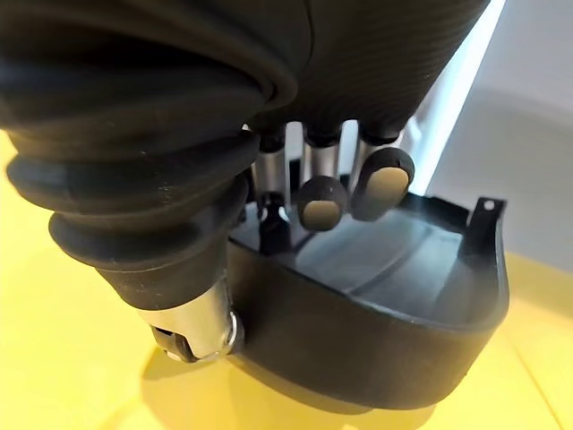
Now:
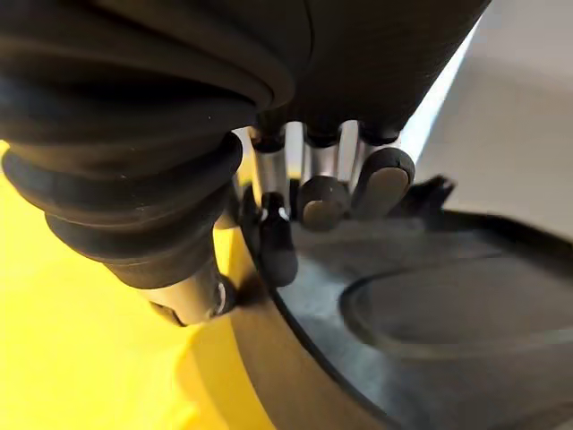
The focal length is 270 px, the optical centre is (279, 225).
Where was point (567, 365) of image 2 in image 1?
out of view
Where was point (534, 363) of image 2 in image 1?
out of view
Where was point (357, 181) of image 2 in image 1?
on the gripper
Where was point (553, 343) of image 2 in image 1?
out of view
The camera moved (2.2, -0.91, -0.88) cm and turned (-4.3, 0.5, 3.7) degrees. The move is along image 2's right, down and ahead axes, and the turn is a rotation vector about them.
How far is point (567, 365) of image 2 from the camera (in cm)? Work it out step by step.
Same point in image 1: out of view, so can't triangulate
Estimated depth ≈ 11.6 cm
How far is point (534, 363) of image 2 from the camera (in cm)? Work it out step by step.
Same point in image 1: out of view, so can't triangulate
Estimated depth ≈ 11.7 cm
